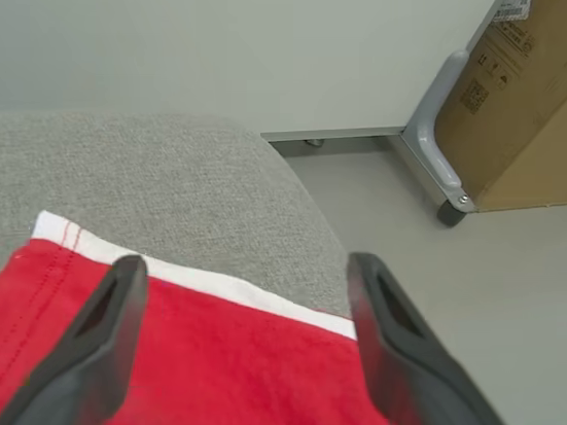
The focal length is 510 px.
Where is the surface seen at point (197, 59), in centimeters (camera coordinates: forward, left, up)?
(65.7, 11.0, 19.3)

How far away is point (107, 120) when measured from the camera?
301mm

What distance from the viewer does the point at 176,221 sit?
26.3 centimetres

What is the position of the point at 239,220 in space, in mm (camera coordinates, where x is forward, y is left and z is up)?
(281, 24, -4)

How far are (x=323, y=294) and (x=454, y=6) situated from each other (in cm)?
64.2

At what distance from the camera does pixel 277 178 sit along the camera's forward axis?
320mm

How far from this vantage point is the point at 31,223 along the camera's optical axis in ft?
0.75

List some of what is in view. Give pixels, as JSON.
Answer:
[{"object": "folded red garment", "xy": [239, 416]}]

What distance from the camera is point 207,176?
0.30 metres

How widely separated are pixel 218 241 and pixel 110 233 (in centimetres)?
5.6

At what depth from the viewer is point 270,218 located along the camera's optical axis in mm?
291

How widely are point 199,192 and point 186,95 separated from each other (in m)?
0.44

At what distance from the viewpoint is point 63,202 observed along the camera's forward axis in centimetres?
24.4

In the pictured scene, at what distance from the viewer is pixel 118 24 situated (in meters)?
0.58
